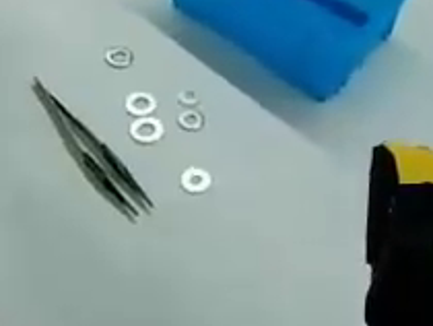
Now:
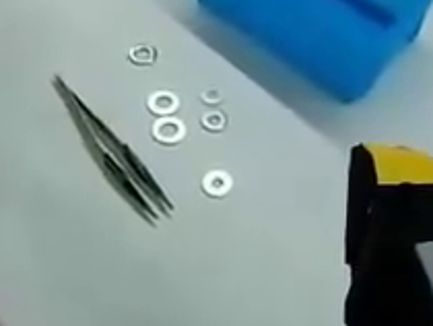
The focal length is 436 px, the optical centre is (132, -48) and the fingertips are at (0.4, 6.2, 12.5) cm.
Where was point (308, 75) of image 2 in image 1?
[282, 75]
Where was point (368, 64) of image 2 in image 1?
[341, 63]
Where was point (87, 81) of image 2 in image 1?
[65, 84]
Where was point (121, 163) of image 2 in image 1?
[101, 162]
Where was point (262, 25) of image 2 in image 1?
[237, 28]
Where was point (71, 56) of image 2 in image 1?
[48, 60]
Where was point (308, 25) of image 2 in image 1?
[281, 26]
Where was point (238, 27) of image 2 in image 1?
[213, 30]
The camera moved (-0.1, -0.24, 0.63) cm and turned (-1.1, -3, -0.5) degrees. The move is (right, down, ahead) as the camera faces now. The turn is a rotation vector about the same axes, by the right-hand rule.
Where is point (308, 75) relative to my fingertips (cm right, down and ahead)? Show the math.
Same point in image 1: (282, 75)
Lens distortion: too large to triangulate
Estimated depth ~ 26.5 cm
Right of the camera ~ 11.7 cm
Down from the camera ~ 8.1 cm
From the fingertips = (right, down, depth) - fingertips = (11.7, 8.1, 26.5) - (0.4, 6.2, 12.5) = (11.3, 1.9, 14.0) cm
Between the fingers? no
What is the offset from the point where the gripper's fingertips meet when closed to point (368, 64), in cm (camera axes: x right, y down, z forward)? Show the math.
Same point in image 1: (341, 63)
Lens distortion: too large to triangulate
Estimated depth ~ 21.9 cm
Right of the camera ~ 13.6 cm
Down from the camera ~ 6.5 cm
From the fingertips = (right, down, depth) - fingertips = (13.6, 6.5, 21.9) - (0.4, 6.2, 12.5) = (13.2, 0.3, 9.4) cm
Between the fingers? no
